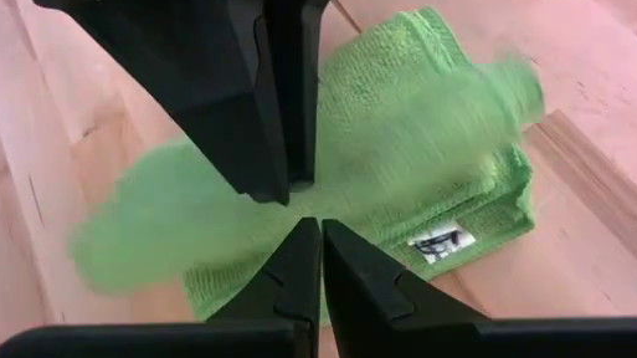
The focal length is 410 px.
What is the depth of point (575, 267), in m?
0.155
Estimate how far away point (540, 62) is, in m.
0.178
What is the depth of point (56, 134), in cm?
25.2
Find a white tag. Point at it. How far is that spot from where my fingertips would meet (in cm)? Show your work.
Where the fingertips would meet: at (329, 235), depth ≈ 10.9 cm
White tag: at (448, 238), depth ≈ 16.3 cm
Forward = object depth - fingertip depth = 16.3 - 10.9 = 5.4 cm
Right of the fingertips ≈ 5.3 cm
Down from the fingertips ≈ 1.0 cm
Straight-line distance = sqrt(forward^2 + right^2 + down^2) = sqrt(5.4^2 + 5.3^2 + 1.0^2) = 7.6 cm
